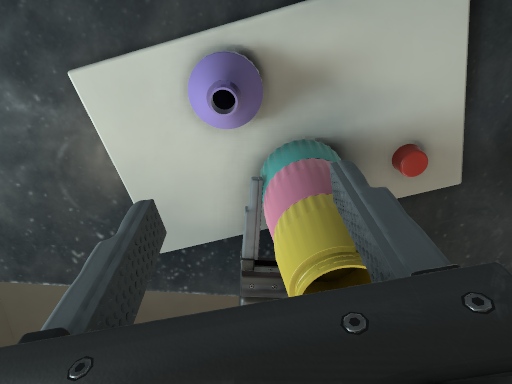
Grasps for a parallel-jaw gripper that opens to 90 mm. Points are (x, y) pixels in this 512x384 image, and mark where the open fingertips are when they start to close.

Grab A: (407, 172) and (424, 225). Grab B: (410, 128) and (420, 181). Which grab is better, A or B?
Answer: B

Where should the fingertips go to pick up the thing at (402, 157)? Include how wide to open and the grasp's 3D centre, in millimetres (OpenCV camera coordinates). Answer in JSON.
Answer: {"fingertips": [[388, 177], [428, 139]], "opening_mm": 49, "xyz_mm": [146, -31, 314]}

